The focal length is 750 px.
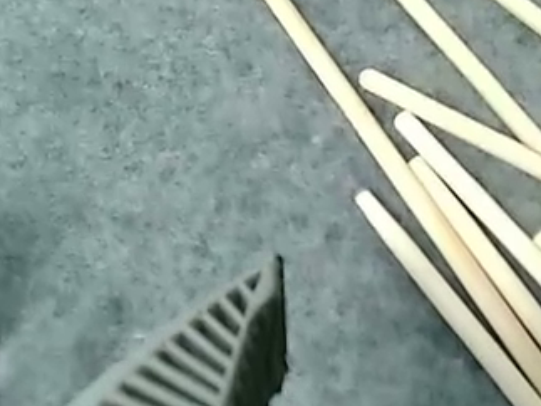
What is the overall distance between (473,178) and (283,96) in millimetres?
53

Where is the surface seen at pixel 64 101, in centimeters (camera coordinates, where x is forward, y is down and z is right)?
(20.5, -2.7, -5.3)

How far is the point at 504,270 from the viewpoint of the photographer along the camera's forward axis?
0.556 feet

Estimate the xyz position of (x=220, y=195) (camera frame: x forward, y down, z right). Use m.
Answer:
(0.191, -0.002, -0.012)

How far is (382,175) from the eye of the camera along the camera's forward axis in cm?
18.5

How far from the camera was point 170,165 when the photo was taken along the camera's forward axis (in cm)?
19.5

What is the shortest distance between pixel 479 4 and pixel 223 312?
124 mm

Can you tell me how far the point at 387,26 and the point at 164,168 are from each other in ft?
0.226

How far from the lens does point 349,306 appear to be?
17.7 cm

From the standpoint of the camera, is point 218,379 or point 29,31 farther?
point 29,31

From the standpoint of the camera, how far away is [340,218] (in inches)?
7.23

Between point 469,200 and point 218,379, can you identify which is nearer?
point 218,379

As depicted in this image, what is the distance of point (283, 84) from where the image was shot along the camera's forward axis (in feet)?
0.645

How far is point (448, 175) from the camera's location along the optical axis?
179 mm

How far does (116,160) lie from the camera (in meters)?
0.198

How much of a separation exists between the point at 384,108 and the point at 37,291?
9.5 centimetres
